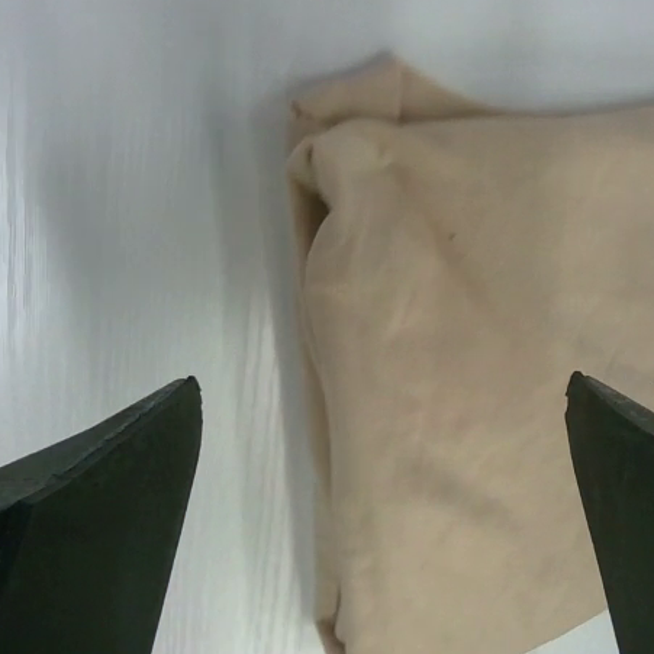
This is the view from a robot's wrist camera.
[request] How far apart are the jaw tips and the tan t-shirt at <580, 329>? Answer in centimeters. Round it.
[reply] 14 centimeters.
